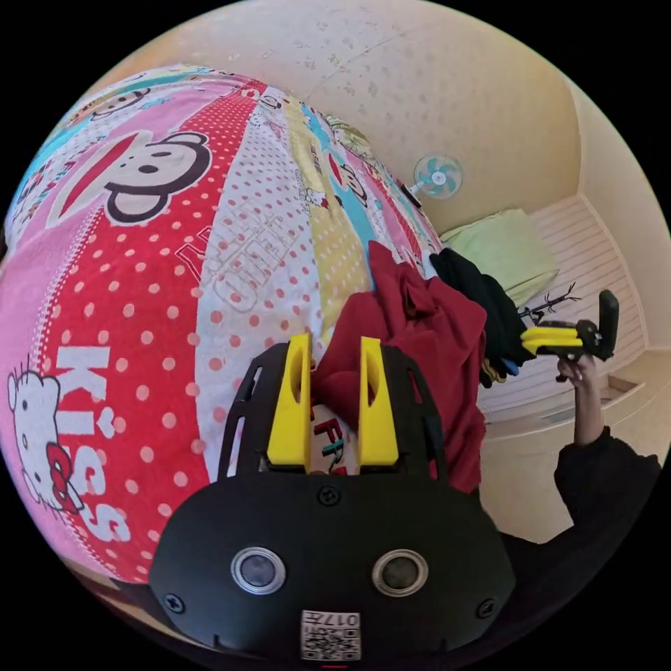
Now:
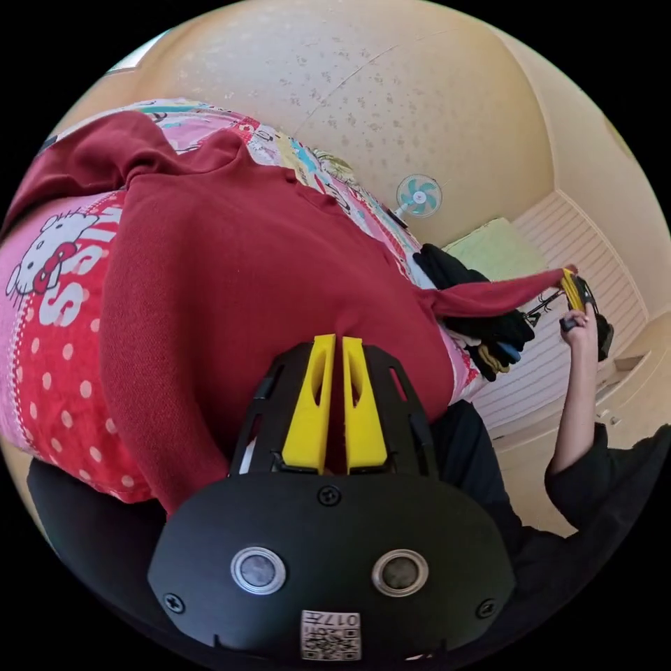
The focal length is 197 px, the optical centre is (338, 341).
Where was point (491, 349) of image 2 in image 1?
[492, 362]
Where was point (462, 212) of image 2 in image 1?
[479, 197]
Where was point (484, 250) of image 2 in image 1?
[497, 239]
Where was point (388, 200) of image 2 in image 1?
[404, 175]
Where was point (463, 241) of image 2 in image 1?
[476, 225]
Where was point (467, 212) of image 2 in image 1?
[485, 197]
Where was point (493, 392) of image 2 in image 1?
hidden
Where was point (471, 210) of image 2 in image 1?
[489, 196]
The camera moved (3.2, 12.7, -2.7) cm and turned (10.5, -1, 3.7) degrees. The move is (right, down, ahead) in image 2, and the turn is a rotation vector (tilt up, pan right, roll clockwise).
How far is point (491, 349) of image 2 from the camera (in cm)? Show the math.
In image 1: (492, 362)
Lens distortion: too large to triangulate
Depth by eye ≈ 63.5 cm
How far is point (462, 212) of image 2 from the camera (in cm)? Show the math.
In image 1: (479, 197)
Lens distortion: too large to triangulate
Depth by eye ≈ 174.1 cm
